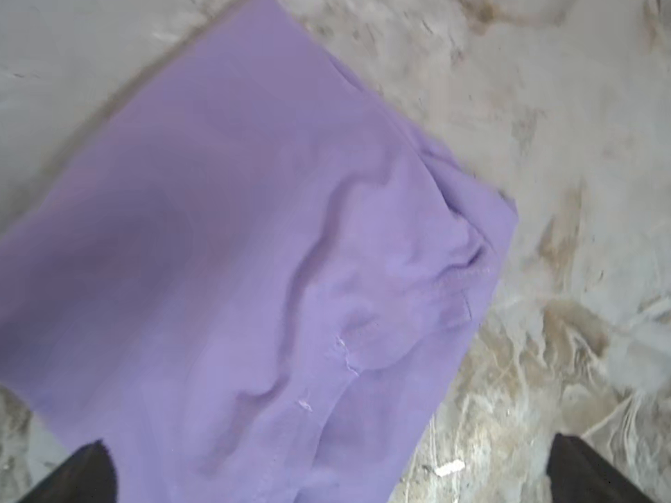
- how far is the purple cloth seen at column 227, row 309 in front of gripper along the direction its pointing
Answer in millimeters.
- About 135 mm.
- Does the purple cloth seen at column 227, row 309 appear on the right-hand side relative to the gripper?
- No.
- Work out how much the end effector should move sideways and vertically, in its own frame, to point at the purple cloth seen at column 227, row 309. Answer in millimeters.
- Left by 52 mm and down by 70 mm.
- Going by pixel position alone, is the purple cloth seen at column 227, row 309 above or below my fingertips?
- Above.
